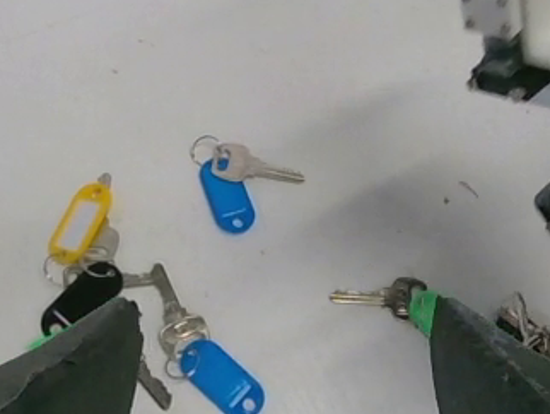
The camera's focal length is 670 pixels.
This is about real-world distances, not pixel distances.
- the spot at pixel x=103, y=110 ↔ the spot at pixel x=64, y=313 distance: 12.5 cm
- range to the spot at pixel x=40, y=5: 42.8 cm
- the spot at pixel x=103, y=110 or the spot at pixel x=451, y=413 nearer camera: the spot at pixel x=451, y=413
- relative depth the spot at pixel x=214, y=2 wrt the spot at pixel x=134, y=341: 29.6 cm
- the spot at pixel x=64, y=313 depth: 34.0 cm
